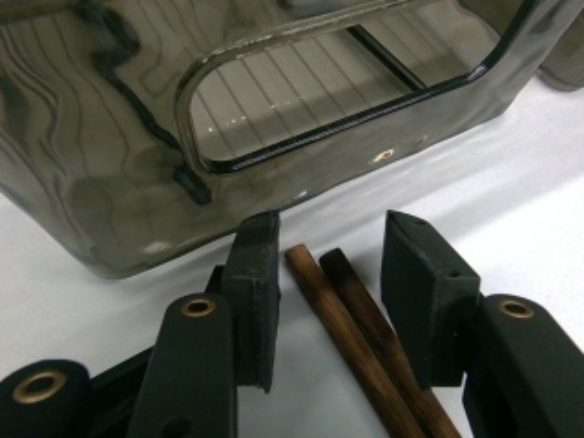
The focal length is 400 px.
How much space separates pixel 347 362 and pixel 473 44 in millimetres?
132

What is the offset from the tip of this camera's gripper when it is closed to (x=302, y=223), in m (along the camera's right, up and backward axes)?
(-0.008, 0.006, -0.009)

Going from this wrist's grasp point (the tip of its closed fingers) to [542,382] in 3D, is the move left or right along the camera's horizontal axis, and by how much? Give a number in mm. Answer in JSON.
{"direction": "right", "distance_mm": 21}

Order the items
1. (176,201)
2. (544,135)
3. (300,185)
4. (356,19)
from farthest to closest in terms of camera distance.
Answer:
(544,135), (300,185), (176,201), (356,19)

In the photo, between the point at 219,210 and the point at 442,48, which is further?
the point at 442,48

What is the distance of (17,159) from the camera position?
6.1cm

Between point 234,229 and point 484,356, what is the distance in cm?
7.4

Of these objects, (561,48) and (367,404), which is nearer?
(367,404)

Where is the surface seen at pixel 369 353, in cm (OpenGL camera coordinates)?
(2.0, -3.5, -10.2)

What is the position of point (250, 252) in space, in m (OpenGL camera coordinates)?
(-0.008, -0.007, -0.078)

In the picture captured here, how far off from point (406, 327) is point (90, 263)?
0.249ft

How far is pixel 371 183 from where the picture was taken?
0.129 meters

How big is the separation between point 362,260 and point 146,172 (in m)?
0.066

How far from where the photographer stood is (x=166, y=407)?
0.156 ft

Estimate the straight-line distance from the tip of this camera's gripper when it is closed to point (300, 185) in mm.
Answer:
19

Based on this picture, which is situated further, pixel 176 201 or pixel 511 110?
pixel 511 110

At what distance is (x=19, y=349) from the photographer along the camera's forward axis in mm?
103

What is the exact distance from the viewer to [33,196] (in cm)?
7.0

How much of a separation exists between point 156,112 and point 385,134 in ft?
0.221

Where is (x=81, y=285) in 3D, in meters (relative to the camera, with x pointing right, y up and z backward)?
(-0.059, -0.019, -0.111)

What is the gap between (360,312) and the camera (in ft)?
0.346

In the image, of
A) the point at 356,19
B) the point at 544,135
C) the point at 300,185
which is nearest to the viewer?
the point at 356,19

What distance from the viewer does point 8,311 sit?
4.21 inches

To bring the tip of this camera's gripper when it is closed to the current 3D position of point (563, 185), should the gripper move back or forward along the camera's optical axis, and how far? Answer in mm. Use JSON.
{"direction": "forward", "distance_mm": 18}

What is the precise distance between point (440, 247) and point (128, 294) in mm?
83

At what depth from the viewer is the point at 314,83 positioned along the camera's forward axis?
0.146 meters

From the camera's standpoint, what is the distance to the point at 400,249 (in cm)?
8.3
